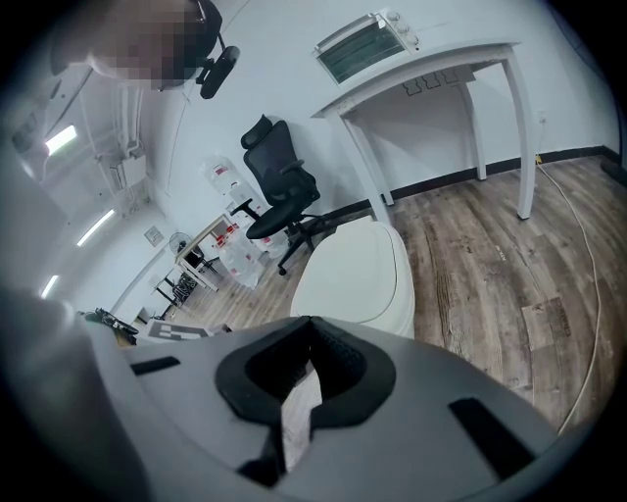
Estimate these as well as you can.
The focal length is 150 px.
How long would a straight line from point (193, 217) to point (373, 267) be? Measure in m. ~3.65 m
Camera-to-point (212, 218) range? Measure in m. ~2.34 m
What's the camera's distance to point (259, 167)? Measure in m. ~1.15 m
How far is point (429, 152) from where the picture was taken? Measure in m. ~0.75 m
